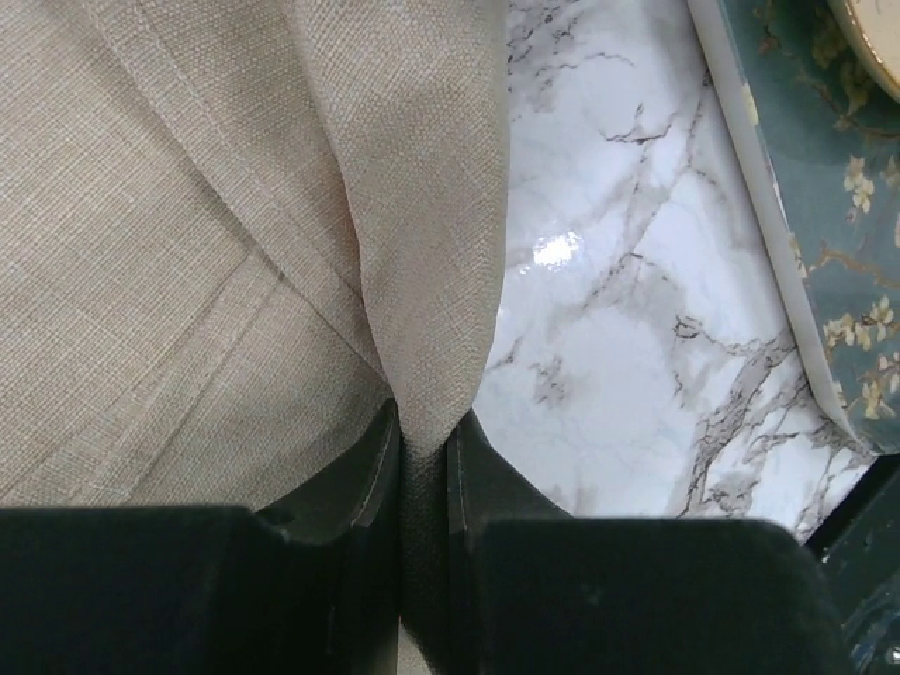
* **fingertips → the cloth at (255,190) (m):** 0.07
